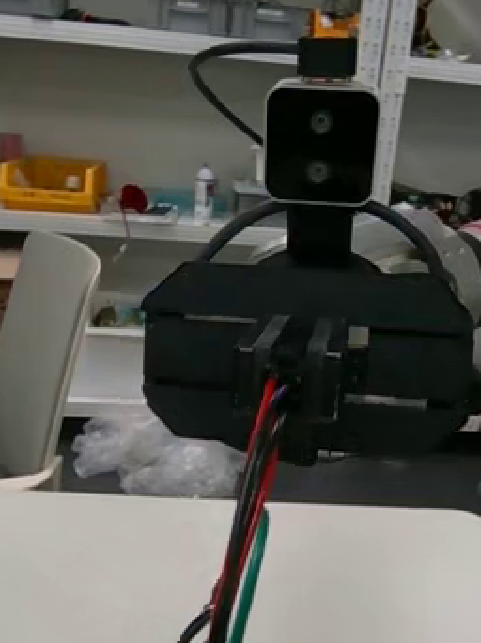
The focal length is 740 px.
Distance of the spot at <117, 76> from the lens? Reply in plain English.
I'd say 278.4 centimeters.
Distance of the spot at <466, 140> from the lens? Reply in plain English.
I'd say 294.1 centimeters.
Distance of the spot at <130, 551> from the lens? Reply in plain English.
I'd say 83.0 centimeters.
Distance of the spot at <376, 448> from the lens? Reply in plain English.
I'd say 24.3 centimeters.
